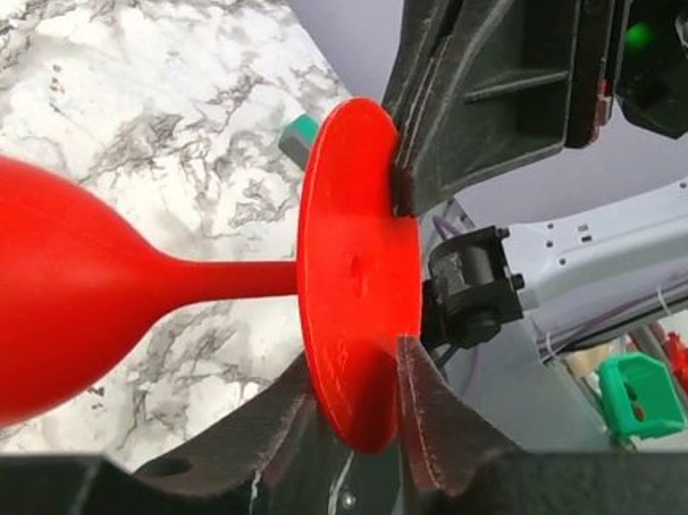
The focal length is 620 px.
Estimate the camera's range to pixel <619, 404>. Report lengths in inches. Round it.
about 37 in
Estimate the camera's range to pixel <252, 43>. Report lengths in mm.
about 658 mm
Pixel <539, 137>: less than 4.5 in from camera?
no
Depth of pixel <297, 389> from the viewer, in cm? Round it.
about 11 cm
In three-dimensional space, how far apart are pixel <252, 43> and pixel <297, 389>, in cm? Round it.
about 61 cm
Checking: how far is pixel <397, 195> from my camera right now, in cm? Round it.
about 15 cm
